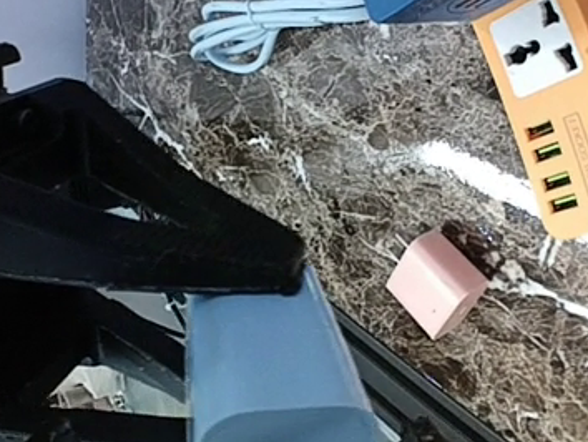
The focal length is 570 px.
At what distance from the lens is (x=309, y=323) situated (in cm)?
9.4

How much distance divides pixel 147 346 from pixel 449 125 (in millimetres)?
202

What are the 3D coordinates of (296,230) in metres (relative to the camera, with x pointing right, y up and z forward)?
(0.002, -0.007, 0.413)

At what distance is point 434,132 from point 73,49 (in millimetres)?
598

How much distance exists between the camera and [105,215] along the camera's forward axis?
96 millimetres

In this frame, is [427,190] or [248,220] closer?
[248,220]

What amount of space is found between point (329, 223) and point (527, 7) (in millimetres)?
211

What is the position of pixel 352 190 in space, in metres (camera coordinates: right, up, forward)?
(0.037, 0.019, 0.358)

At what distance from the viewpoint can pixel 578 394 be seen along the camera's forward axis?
260 mm

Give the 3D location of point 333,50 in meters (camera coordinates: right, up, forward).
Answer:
(0.025, 0.104, 0.340)

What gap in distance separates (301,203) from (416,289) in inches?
5.05

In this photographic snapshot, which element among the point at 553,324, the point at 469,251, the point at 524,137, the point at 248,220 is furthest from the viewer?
the point at 469,251

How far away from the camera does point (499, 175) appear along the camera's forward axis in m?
0.272

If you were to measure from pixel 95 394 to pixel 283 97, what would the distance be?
0.628 metres

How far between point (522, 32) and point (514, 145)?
0.215ft

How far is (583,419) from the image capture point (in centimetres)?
25.9

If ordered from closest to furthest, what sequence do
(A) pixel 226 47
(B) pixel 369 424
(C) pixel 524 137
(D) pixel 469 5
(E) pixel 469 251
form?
1. (B) pixel 369 424
2. (D) pixel 469 5
3. (C) pixel 524 137
4. (E) pixel 469 251
5. (A) pixel 226 47

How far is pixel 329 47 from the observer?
341 millimetres

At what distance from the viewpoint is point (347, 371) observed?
3.34 inches

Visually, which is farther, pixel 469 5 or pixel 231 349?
pixel 469 5

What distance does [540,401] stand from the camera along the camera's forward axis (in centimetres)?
27.9

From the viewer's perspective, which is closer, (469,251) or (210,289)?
(210,289)

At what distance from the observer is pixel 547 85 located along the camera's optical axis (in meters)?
0.208
